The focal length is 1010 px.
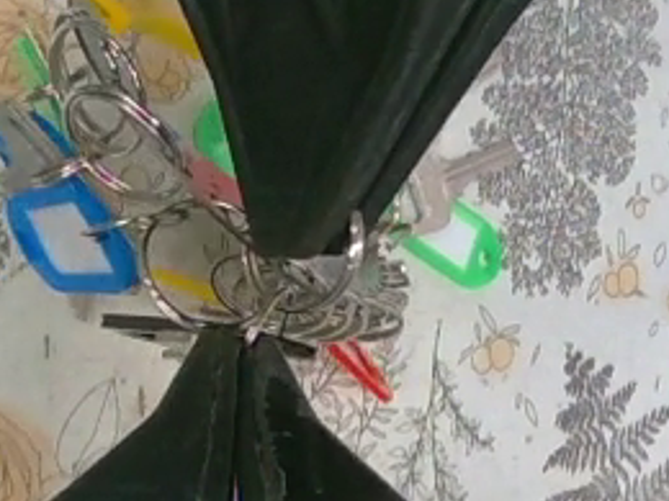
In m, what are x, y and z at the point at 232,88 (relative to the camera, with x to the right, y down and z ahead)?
(-0.015, -0.024, 0.148)

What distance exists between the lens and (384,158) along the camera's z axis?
0.142m

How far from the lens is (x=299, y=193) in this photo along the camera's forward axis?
0.144 m

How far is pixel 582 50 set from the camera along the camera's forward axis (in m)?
0.339

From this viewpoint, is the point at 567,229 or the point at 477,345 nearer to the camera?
the point at 477,345

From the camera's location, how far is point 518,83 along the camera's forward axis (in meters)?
0.324

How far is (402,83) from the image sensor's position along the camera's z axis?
13.0 centimetres

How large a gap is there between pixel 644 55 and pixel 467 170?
0.301 feet

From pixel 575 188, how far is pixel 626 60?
0.169 ft

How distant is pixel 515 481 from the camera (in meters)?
0.315

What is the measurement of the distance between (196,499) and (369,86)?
0.065 metres

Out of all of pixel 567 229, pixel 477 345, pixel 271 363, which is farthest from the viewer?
pixel 567 229

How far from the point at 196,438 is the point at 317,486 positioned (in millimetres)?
17

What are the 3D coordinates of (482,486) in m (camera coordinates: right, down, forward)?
(0.044, 0.071, 0.308)

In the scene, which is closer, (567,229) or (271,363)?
(271,363)

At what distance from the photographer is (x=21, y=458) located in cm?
23.6

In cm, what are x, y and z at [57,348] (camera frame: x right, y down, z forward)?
(-6.8, 2.4, 24.2)

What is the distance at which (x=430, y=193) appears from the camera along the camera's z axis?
0.992 ft

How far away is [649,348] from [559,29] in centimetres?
11.0

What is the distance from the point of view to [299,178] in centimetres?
14.4

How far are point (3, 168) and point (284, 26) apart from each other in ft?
0.403

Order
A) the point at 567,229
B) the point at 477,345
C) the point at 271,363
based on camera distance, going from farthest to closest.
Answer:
1. the point at 567,229
2. the point at 477,345
3. the point at 271,363
